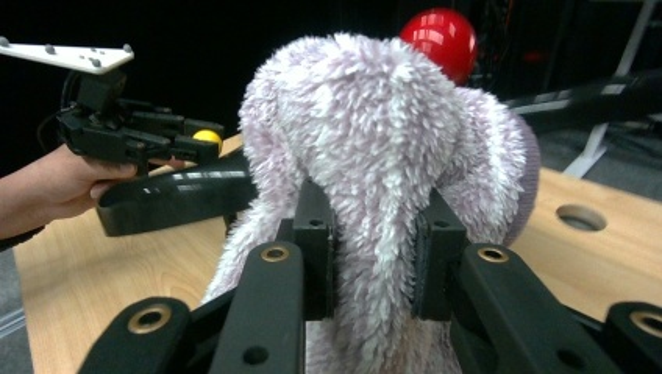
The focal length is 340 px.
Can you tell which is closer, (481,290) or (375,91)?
(481,290)

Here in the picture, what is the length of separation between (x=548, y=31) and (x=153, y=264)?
6.744 ft

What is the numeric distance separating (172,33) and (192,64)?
4.44 inches

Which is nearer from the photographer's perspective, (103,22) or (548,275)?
(548,275)

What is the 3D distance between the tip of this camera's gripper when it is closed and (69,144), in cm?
30.0

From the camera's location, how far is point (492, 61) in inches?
72.74

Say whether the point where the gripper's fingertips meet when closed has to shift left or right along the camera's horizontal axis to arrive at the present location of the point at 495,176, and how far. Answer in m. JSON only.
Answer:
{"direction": "right", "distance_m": 0.044}

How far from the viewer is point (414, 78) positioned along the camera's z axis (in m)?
0.09

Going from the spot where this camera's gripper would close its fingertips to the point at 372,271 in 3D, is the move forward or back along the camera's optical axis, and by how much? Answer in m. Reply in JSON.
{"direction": "back", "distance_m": 0.030}

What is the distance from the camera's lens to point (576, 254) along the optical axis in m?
0.35

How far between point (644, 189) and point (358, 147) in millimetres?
1755

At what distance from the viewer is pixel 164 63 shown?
1.11 meters

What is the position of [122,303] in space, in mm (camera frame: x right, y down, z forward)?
(-219, 123, 354)

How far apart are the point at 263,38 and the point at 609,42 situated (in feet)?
5.39

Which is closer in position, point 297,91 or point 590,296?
point 297,91

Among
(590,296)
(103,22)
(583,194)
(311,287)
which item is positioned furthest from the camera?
(103,22)

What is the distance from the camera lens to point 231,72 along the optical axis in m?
1.28

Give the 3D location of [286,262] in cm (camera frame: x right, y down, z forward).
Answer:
(-0.9, 1.5, 6.6)

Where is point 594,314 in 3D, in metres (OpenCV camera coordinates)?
(0.234, 0.114, 0.299)

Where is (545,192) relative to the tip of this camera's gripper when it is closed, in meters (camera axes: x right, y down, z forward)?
(0.274, 0.001, 0.331)

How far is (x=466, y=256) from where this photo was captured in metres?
0.07

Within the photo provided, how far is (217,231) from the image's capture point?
43.8cm

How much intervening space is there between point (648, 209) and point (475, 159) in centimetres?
44.4

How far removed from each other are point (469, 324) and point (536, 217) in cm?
40.3

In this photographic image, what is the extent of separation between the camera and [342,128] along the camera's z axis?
86 millimetres

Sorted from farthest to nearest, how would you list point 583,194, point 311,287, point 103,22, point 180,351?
1. point 103,22
2. point 583,194
3. point 311,287
4. point 180,351

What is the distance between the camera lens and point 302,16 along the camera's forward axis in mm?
1406
